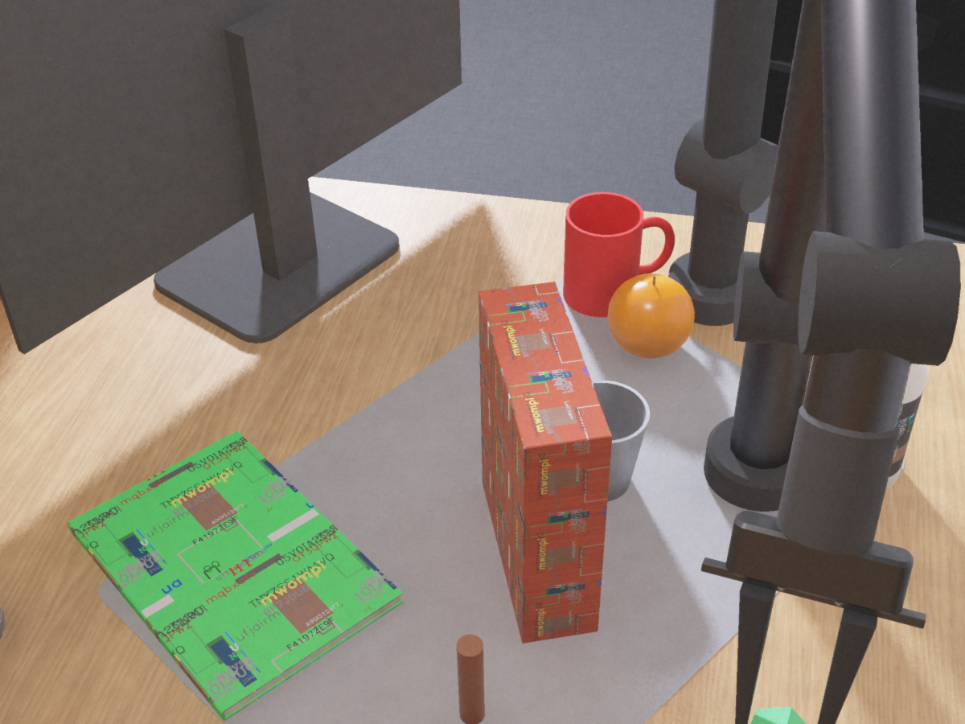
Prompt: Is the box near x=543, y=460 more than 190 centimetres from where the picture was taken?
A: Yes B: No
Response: B

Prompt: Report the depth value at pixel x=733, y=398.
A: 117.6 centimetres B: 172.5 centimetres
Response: A

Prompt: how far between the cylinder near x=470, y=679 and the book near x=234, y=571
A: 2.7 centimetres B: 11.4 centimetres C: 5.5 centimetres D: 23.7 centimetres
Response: D

